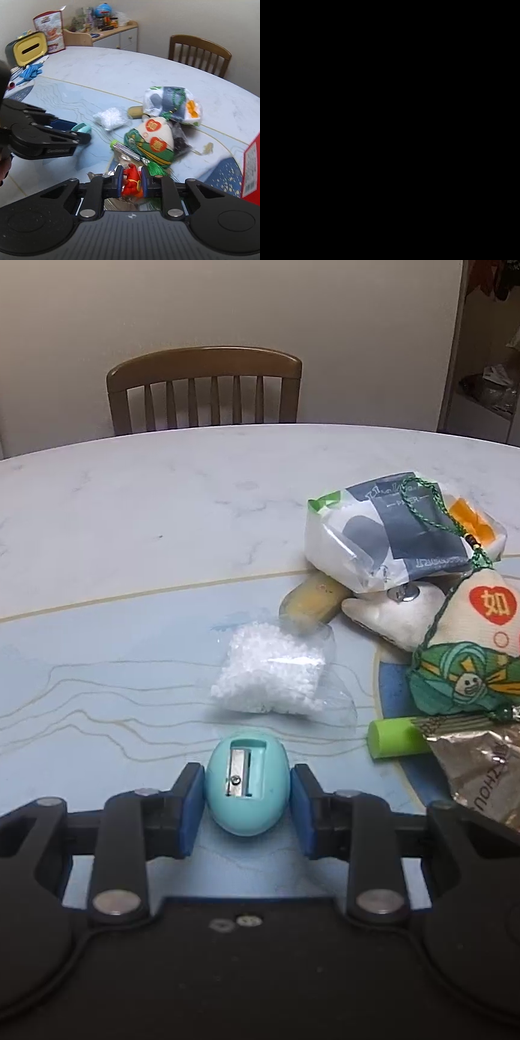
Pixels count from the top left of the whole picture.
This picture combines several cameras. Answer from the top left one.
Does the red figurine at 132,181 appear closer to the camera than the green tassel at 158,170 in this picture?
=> Yep.
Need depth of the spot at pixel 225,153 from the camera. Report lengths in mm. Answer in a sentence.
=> The spot at pixel 225,153 has a depth from the camera of 244 millimeters.
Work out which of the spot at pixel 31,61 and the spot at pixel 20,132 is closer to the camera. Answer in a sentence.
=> Between the spot at pixel 31,61 and the spot at pixel 20,132, the one that comes first in depth is the spot at pixel 20,132.
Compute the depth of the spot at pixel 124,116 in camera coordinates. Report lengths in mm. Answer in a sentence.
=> The scene depth at the spot at pixel 124,116 is 305 millimeters.
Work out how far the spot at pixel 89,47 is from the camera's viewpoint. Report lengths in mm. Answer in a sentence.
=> From the look of it, the spot at pixel 89,47 is 628 millimeters from the camera.
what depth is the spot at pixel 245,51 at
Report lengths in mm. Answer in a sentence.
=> From the lens, the spot at pixel 245,51 is about 745 millimeters away.
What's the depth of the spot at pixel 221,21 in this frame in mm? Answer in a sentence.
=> The spot at pixel 221,21 has a depth from the camera of 698 millimeters.
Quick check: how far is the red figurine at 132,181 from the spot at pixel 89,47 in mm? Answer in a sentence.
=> The Euclidean distance from the red figurine at 132,181 to the spot at pixel 89,47 measures 696 millimeters.
